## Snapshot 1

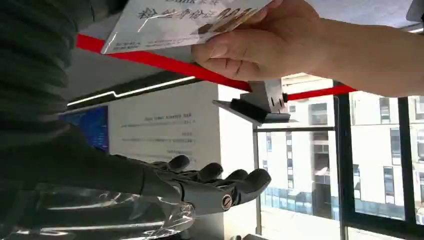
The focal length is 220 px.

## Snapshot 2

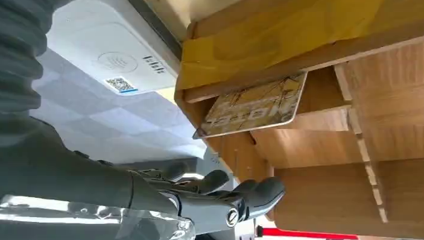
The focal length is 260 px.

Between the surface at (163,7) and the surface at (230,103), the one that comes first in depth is the surface at (230,103).
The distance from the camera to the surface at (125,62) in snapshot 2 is 8 in.
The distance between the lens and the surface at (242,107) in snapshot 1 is 41 in.
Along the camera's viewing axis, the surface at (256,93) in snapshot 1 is 41 in out.
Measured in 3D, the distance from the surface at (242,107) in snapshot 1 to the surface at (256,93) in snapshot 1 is 4 in.
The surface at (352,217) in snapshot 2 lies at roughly 9 in from the camera.
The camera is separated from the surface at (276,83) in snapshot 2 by 5 in.
